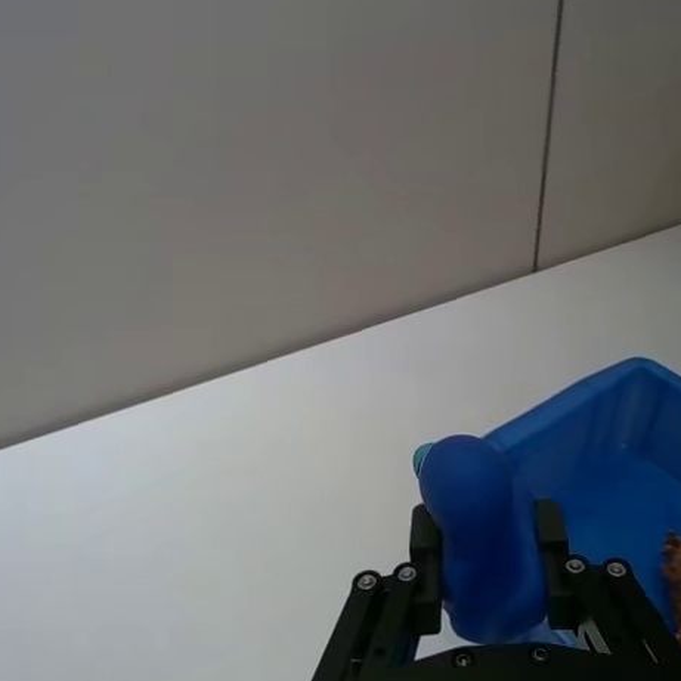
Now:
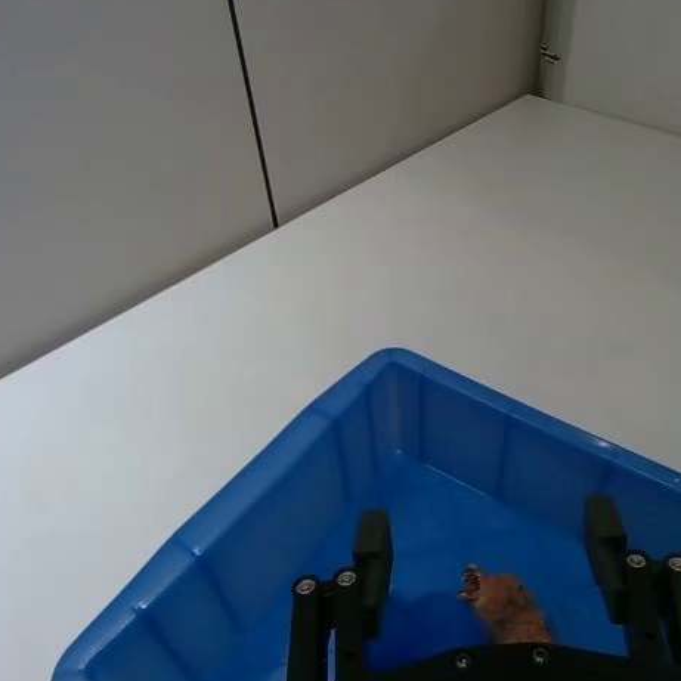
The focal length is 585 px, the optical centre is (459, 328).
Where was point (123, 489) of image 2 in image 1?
[422, 420]
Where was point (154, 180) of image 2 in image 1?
[469, 218]
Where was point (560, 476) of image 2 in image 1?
out of view
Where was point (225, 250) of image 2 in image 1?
[496, 279]
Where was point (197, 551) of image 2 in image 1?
[507, 446]
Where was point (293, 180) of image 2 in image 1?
[557, 236]
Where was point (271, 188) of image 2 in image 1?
[540, 239]
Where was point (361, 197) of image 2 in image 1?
[606, 259]
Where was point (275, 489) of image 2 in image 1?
[555, 425]
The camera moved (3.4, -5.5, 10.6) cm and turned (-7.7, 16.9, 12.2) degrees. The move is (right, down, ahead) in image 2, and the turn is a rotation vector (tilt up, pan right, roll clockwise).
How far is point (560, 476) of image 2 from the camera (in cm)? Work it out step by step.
Same point in image 1: out of view, so can't triangulate
Estimated depth ≈ 26.0 cm
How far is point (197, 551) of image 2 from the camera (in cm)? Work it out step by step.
Same point in image 1: (507, 446)
Lens distortion: small
Corrected for the turn = (507, 446) rotated by (7.7, -16.9, -12.2) degrees = (350, 373)
Shift in y = 373 − 551 = -178 px
Pixels from centre = 373 − 328 = 45 px
Depth = (focal length × move down − pixels from centre × move ahead) / shift = (585 × (-5.5) − 45 × 10.6) / (-178) = (-3217.5 − 477) / (-178) = -3694.5 / (-178) = 20.8 cm
